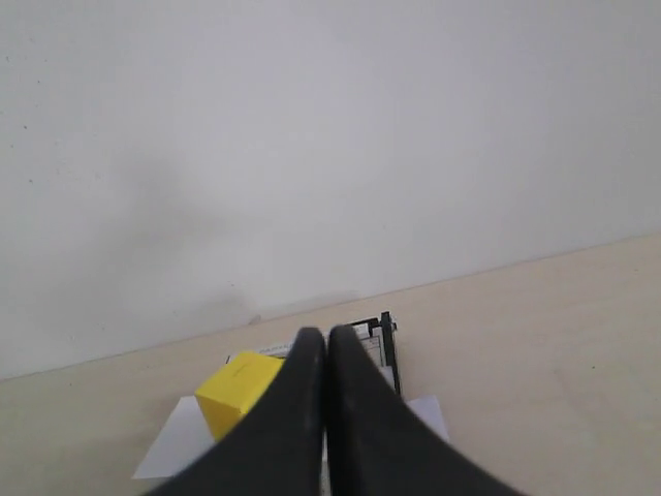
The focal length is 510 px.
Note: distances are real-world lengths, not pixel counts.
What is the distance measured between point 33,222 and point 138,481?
0.383 meters

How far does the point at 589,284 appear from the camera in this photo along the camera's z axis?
0.591 metres

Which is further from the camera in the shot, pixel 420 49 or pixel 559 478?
pixel 420 49

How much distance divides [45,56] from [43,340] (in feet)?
1.367

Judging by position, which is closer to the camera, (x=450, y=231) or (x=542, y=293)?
(x=542, y=293)

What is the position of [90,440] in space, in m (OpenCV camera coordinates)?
(-0.275, 0.247, 0.592)

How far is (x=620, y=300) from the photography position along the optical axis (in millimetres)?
549

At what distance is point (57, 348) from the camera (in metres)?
0.776

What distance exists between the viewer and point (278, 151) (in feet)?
2.094

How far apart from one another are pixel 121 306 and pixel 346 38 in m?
0.486

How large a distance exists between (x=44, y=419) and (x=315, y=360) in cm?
71.4

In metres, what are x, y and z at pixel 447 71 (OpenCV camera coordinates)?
(0.137, -0.179, 0.591)

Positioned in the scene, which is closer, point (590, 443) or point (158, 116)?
point (590, 443)

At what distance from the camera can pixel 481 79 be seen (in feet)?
1.944

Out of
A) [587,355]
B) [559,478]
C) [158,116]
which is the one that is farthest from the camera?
[158,116]

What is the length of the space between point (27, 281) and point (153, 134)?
0.984ft

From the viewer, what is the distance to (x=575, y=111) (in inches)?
23.67

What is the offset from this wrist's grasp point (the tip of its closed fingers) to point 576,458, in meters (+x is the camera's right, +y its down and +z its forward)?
(0.188, 0.144, 0.270)

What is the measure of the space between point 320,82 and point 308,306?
31.1cm

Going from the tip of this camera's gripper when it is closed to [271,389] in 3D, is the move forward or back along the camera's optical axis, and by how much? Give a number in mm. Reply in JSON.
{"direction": "back", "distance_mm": 33}

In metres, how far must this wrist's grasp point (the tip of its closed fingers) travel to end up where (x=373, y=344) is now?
0.431

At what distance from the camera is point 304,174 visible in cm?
64.9

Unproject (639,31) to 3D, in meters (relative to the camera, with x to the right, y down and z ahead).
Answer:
(0.342, -0.214, 0.565)

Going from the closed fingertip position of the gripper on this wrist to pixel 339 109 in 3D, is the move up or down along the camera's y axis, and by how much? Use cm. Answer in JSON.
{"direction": "up", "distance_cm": 17.3}

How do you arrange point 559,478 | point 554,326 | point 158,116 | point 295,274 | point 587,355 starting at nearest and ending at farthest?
point 559,478 → point 587,355 → point 554,326 → point 158,116 → point 295,274

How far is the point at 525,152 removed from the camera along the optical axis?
0.623 meters

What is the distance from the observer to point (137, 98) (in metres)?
0.622
